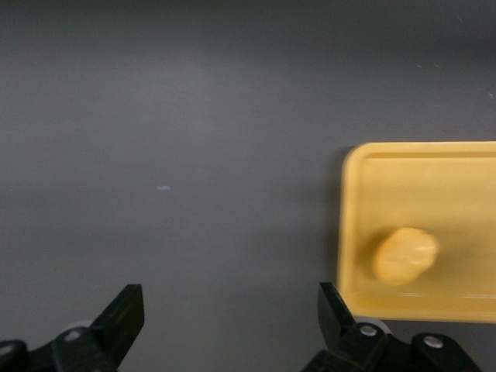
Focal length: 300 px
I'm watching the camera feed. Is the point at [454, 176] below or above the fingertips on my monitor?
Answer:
Above.
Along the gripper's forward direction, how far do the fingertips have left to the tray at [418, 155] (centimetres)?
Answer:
26.0 centimetres.
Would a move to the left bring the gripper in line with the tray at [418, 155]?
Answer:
No.
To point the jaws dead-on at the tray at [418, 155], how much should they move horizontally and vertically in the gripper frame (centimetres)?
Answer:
Right by 24.4 centimetres; up by 8.7 centimetres.
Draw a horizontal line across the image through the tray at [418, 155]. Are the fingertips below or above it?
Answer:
Below.
